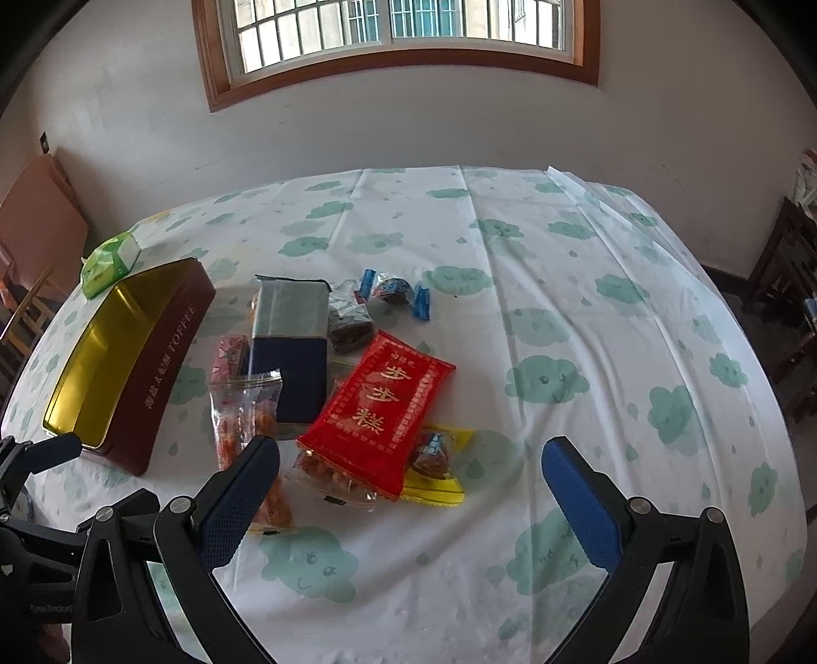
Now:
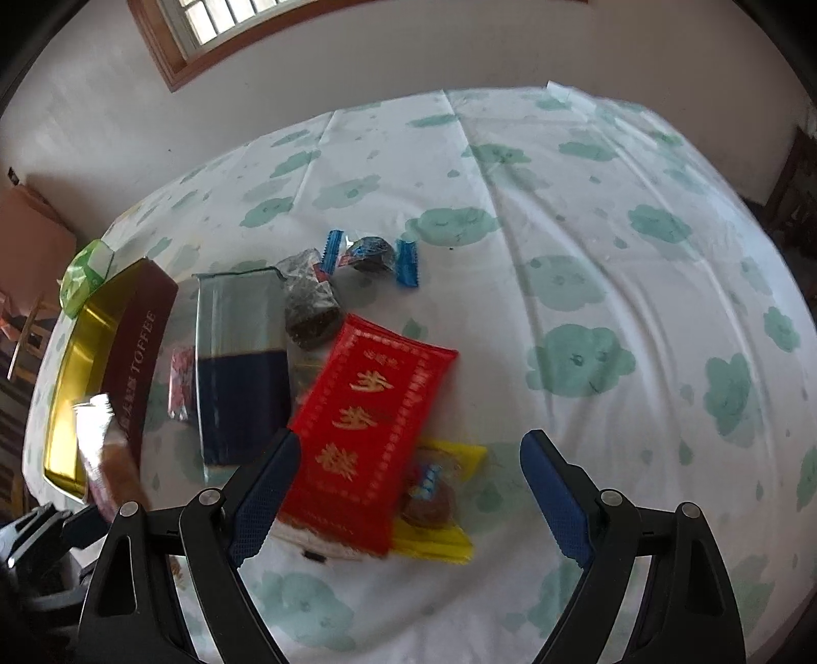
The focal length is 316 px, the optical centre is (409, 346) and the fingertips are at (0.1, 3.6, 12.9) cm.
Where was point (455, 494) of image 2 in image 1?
[451, 457]
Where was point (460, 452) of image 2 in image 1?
[455, 431]
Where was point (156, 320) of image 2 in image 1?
[195, 314]
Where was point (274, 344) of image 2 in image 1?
[322, 336]
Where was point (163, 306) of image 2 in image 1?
[201, 304]
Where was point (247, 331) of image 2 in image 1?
[300, 324]
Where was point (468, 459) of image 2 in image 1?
[461, 436]
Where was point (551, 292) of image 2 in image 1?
[528, 333]
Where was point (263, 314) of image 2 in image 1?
[314, 313]
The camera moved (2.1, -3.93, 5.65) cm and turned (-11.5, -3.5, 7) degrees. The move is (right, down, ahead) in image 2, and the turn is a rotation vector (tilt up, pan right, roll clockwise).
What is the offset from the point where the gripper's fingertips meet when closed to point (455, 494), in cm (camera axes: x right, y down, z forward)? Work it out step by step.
Match in image 1: (451, 457)
Lens distortion: small
Without the rotation = (451, 457) rotated by (11.5, 3.5, -7) degrees = (477, 384)
Shift in y = 384 − 494 = -110 px
Pixels from centre = 384 − 346 = 38 px
Depth = (focal length × move down − pixels from centre × move ahead) ÷ shift = (316 × (-3.93) − 38 × 5.65) ÷ (-110) = (-1241.88 − 214.7) ÷ (-110) = -1456.58 ÷ (-110) = 13.2 cm
Right of the camera ≈ 2.1 cm
Down from the camera ≈ 6.8 cm
From the fingertips = (right, down, depth) − fingertips = (2.1, 6.8, 13.2) − (0.1, 3.6, 12.9) = (2.0, 3.2, 0.3) cm
Is that point where the fingertips would close? no
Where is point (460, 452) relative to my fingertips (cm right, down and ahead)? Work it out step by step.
Match in image 1: (455, 431)
Lens distortion: small
Without the rotation = (455, 431) rotated by (11.5, 3.5, -7) degrees = (479, 359)
Shift in y = 359 − 452 = -93 px
Pixels from centre = 359 − 346 = 13 px
Depth = (focal length × move down − pixels from centre × move ahead) ÷ shift = (316 × (-3.93) − 13 × 5.65) ÷ (-93) = (-1241.88 − 73.45) ÷ (-93) = -1315.33 ÷ (-93) = 14.1 cm
Right of the camera ≈ 2.4 cm
Down from the camera ≈ 5.0 cm
From the fingertips = (right, down, depth) − fingertips = (2.4, 5.0, 14.1) − (0.1, 3.6, 12.9) = (2.3, 1.4, 1.2) cm
Is that point where the fingertips would close? maybe
